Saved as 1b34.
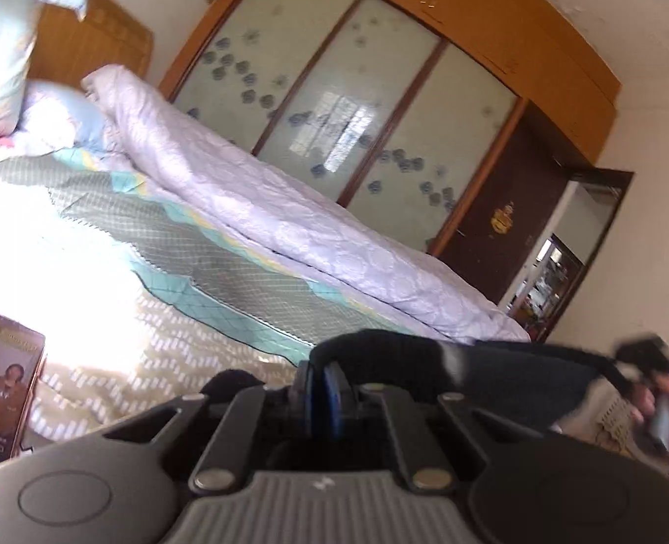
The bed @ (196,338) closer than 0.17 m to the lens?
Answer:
no
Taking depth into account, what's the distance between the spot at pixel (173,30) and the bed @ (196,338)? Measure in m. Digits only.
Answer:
1.96
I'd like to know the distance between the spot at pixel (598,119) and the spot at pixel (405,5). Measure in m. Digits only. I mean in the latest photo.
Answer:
1.72
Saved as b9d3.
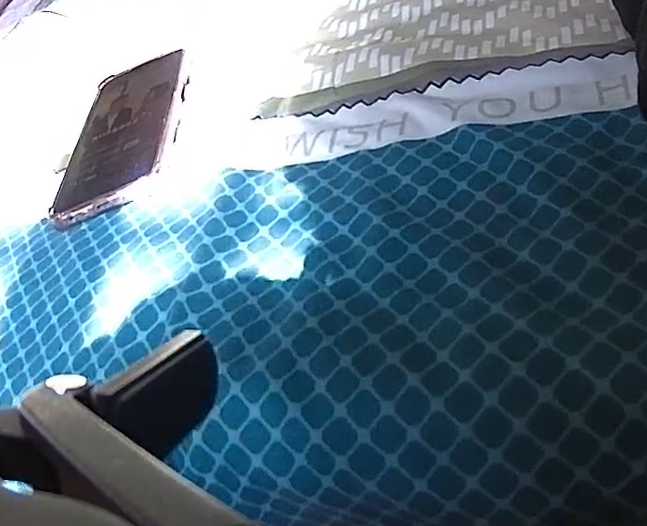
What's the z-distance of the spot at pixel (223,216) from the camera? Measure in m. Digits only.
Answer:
0.31
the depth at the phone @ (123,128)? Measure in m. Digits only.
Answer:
0.40
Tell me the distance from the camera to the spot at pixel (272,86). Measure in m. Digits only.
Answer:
0.38
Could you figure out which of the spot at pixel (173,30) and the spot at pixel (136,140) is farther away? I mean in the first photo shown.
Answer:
spot at pixel (173,30)
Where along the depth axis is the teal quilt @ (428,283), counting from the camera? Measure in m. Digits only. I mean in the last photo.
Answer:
0.23
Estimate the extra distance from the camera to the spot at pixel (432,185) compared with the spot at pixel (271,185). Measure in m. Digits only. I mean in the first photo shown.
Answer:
1.02
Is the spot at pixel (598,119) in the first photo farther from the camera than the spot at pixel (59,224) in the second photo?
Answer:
yes
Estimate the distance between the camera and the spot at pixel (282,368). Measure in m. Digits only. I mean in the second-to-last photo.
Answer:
0.44
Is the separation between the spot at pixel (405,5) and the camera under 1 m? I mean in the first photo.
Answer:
no
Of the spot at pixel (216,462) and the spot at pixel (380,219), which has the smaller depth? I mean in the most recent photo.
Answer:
spot at pixel (216,462)
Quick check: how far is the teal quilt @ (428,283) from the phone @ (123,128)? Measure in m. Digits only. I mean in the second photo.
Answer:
0.25
